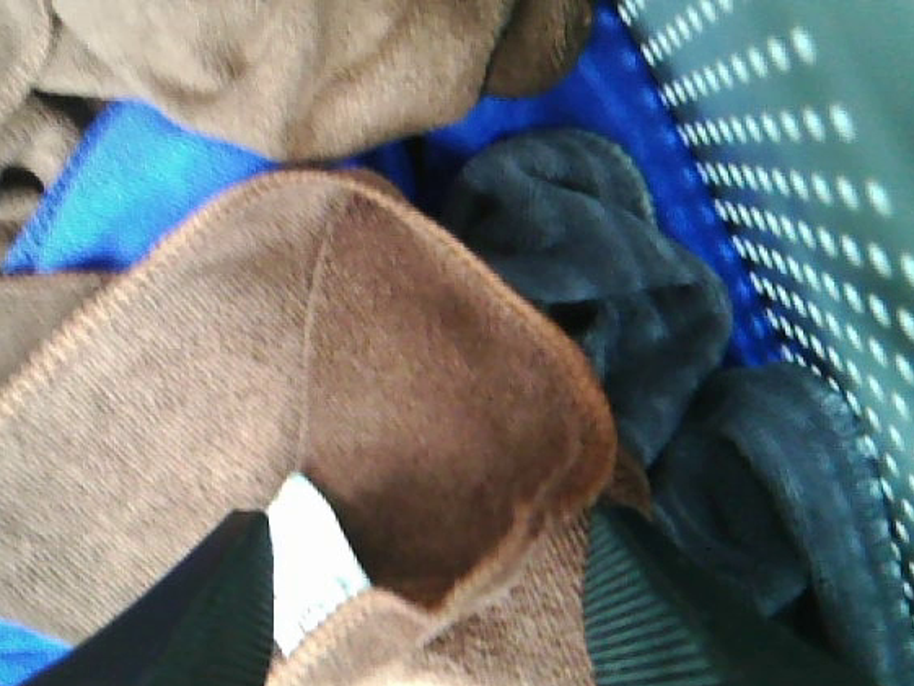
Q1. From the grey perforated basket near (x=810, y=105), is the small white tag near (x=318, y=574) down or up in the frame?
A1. down

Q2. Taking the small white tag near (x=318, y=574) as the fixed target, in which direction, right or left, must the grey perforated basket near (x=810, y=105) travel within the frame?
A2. left

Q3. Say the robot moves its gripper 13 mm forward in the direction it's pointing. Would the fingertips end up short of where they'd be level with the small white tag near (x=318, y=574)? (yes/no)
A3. yes

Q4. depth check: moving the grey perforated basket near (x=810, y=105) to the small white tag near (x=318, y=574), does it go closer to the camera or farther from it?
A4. farther

